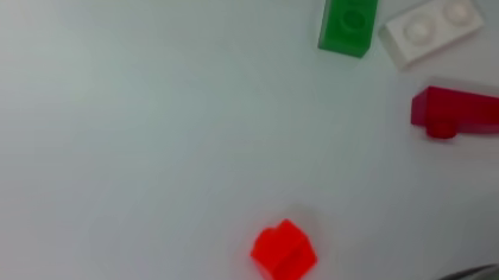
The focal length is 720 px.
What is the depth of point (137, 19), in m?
0.25
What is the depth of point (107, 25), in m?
0.24
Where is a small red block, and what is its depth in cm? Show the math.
Pixel: (283, 254)
Opposite edges: (261, 232), (305, 276)
Apparent span = √((305 - 261)² + (276 - 232)²) = 62 px
Real span ≈ 1.9 cm
Depth = focal length · real span / apparent span = 720 · 1.9 / 62 = 22.1 cm
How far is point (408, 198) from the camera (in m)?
0.24
